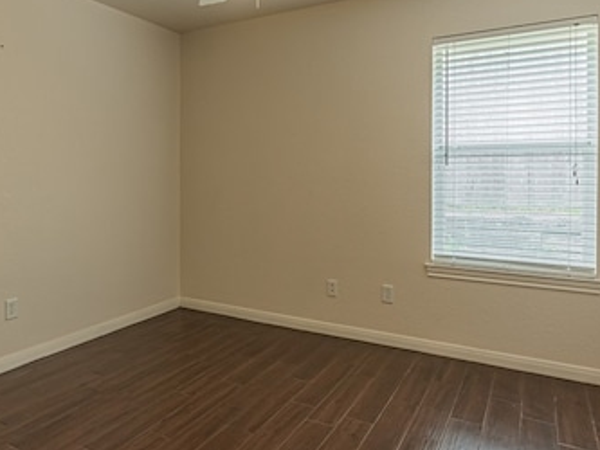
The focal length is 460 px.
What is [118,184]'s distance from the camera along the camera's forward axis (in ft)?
12.0

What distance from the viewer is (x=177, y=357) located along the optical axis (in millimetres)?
3182

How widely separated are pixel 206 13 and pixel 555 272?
10.2ft

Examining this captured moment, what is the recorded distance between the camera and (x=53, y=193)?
3.12m

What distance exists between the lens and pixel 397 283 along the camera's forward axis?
346 centimetres

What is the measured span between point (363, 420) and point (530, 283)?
1415 mm

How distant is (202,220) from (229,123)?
0.93m

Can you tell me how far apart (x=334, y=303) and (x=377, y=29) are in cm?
209

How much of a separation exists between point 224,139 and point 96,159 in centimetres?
111

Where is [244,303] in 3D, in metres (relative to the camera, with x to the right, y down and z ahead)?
(-0.51, 0.67, 4.08)

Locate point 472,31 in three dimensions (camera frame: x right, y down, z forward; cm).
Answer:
(112, -128, 303)

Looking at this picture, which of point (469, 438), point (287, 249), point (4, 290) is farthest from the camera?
point (287, 249)

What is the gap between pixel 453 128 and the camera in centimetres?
320

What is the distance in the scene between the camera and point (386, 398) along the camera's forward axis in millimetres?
2714

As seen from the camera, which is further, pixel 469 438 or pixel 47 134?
pixel 47 134

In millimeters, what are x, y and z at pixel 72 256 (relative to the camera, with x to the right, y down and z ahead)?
(-1692, 224, 3309)

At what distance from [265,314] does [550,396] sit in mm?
2078

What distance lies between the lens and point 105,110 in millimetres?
3457

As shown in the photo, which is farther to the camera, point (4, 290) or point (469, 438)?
point (4, 290)

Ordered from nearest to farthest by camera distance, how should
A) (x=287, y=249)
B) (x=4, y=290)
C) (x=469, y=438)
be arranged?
(x=469, y=438)
(x=4, y=290)
(x=287, y=249)

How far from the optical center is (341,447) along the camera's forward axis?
87.8 inches

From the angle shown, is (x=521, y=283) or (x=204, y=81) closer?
(x=521, y=283)

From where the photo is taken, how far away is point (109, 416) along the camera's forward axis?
95.0 inches
